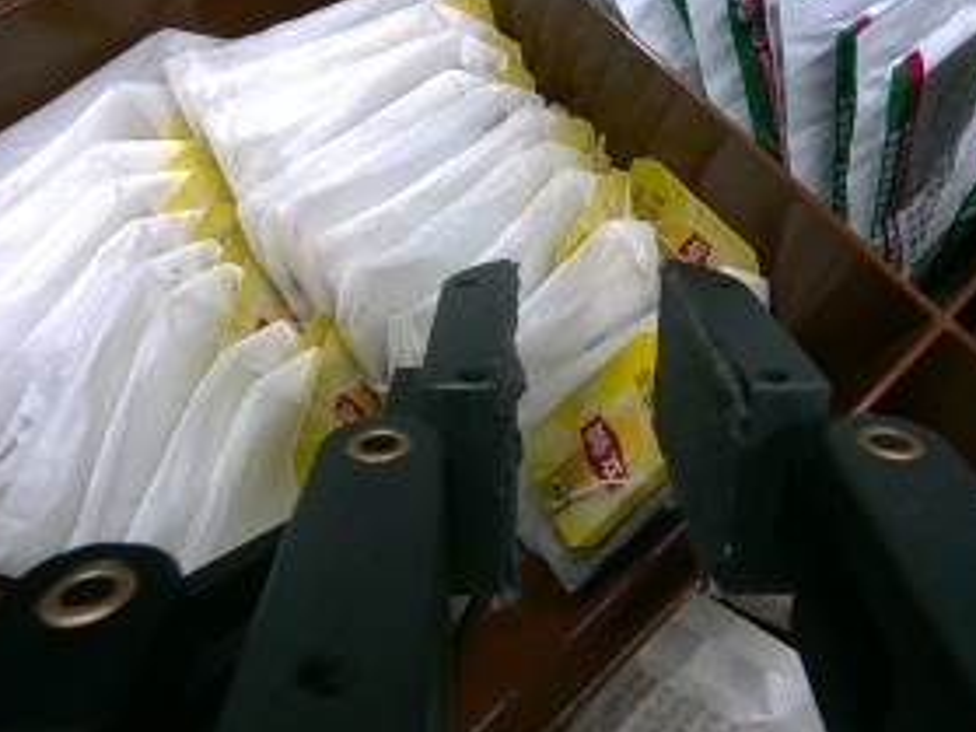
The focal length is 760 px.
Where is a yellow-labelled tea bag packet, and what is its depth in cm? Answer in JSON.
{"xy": [592, 460], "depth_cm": 12.4}
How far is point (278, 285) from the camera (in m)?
0.126
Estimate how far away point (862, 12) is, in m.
0.119
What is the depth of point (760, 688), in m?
0.104
